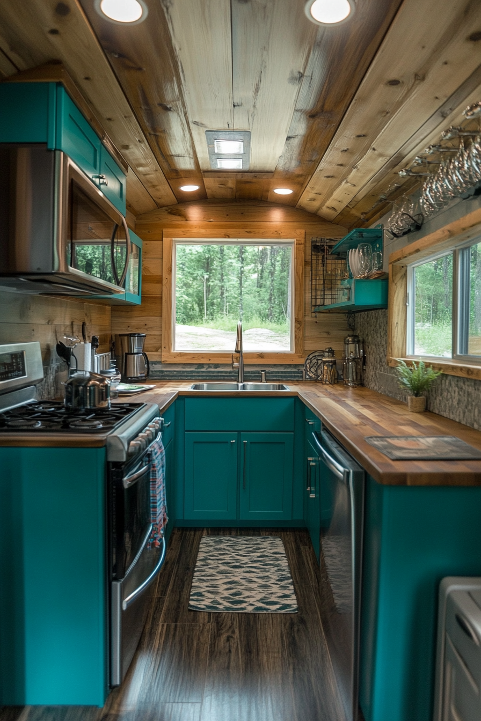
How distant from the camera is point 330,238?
3891 millimetres

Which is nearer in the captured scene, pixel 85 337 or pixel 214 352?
pixel 85 337

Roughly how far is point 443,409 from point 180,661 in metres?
1.54

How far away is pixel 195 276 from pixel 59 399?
66.7 inches

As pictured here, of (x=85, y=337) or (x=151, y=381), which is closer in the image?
(x=85, y=337)

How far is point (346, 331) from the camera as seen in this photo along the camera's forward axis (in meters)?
3.93

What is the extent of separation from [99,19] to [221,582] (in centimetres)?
237

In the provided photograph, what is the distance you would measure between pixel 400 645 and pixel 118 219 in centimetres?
205

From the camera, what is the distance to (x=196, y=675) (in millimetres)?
1829

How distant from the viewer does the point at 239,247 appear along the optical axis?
12.9 ft

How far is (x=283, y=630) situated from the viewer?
82.9 inches

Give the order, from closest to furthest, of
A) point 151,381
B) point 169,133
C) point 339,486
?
point 339,486, point 169,133, point 151,381

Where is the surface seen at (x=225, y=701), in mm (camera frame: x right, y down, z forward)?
(-51, 1146, 1692)

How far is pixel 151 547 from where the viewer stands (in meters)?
2.06

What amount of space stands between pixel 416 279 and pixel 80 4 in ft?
7.01

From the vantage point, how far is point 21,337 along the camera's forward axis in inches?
88.6

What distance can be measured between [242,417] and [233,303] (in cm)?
111

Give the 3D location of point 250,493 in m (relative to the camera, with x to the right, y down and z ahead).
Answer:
(0.06, 0.83, 3.17)

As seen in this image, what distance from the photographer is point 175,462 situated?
314cm

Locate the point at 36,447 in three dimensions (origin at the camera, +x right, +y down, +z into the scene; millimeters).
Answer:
(-665, 283, 1647)

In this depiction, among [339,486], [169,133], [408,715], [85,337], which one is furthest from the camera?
[85,337]

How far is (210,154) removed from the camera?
9.23 ft

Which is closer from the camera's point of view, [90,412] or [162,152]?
[90,412]
